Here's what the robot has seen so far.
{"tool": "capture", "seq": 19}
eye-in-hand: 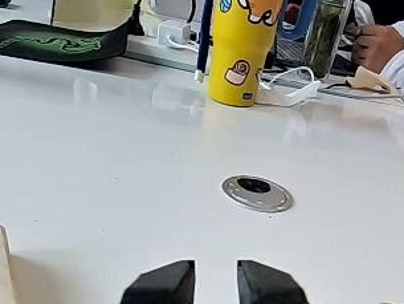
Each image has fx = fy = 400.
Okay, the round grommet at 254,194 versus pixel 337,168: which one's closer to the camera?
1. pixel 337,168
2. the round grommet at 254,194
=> 2. the round grommet at 254,194
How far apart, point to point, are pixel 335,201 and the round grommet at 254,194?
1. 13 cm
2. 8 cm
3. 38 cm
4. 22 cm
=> 2. 8 cm
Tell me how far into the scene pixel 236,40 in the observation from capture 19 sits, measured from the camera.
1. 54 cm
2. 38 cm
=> 1. 54 cm
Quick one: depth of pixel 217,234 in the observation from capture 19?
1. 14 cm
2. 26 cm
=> 2. 26 cm
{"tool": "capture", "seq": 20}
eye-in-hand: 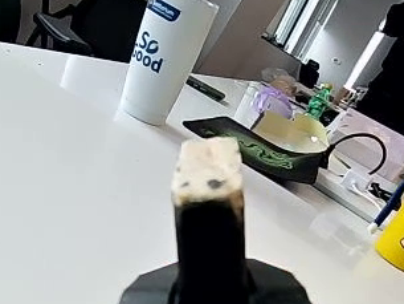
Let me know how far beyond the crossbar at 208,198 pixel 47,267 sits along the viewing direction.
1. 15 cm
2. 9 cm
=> 1. 15 cm
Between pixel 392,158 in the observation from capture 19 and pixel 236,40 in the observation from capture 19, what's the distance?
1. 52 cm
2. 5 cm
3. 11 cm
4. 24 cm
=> 4. 24 cm
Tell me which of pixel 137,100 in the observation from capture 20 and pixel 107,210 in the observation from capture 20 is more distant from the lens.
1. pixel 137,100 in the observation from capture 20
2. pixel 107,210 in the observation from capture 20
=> 1. pixel 137,100 in the observation from capture 20
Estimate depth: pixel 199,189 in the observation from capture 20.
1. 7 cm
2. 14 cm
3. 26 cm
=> 1. 7 cm
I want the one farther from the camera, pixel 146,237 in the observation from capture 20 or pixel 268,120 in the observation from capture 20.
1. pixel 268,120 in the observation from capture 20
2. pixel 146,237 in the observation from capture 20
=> 1. pixel 268,120 in the observation from capture 20
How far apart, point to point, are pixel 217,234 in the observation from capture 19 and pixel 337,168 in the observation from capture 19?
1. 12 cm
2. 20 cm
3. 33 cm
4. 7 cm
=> 2. 20 cm
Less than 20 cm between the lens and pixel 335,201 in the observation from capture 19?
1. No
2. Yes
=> 1. No
